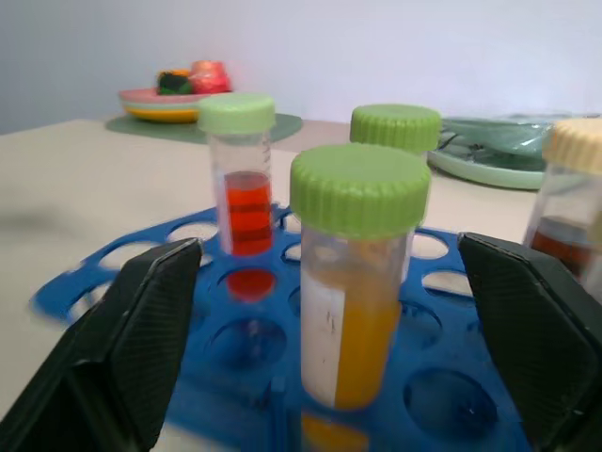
depth reading for the surface at (229, 71):
71.1 centimetres
the surface at (502, 351) distance to camera:
7.8 centimetres
the surface at (502, 351)–the surface at (349, 345) distance:
3.8 centimetres
the surface at (343, 240) depth estimate:
8.6 centimetres
the surface at (150, 414) ↔ the surface at (133, 337) distance:
1.7 centimetres
est. distance the surface at (123, 424) to the surface at (343, 240):
5.6 centimetres
the surface at (349, 345) to the surface at (150, 414) depth separation:
3.4 centimetres
the surface at (133, 337) depth value:
6.1 centimetres
